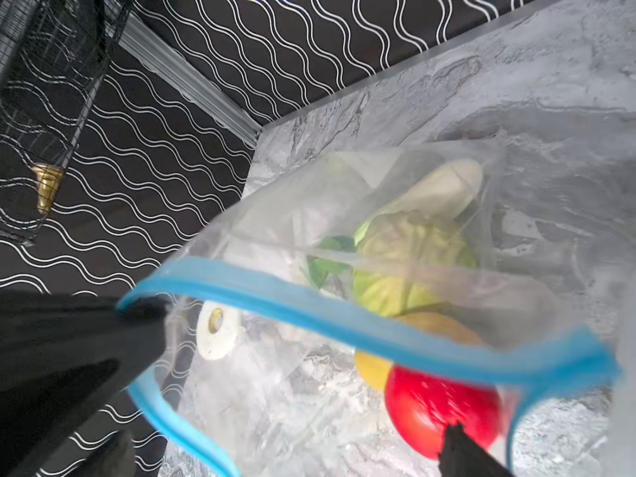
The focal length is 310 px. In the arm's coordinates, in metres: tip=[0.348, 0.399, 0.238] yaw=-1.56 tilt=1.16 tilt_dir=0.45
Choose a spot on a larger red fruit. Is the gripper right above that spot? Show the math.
Larger red fruit: pixel (425, 402)
Going straight down, the gripper lands at: (432, 448)
Offset right in the image ≈ 0.005 m (measured parallel to the ground, though from here the point appears left of the landing spot)
Offset up in the image ≈ 0.021 m
Image right, in the arm's axes = (cos(yaw), sin(yaw)) = (cos(-1.56), sin(-1.56)) = (0.011, -1.000)
Image up, in the arm's axes = (-sin(yaw), cos(yaw)) = (1.000, 0.011)
Move = offset right × image right + offset up × image up = 0.005 × (0.011, -1.000) + 0.021 × (1.000, 0.011) = (0.021, -0.005) m
Goal = tip + move = (0.348, 0.399) + (0.021, -0.005) = (0.369, 0.394) m
Length of the move = √(0.021² + (-0.005)²) = 0.022 m
Lined up (within 0.02 m)? 0.022 ≥ 0.02, so no
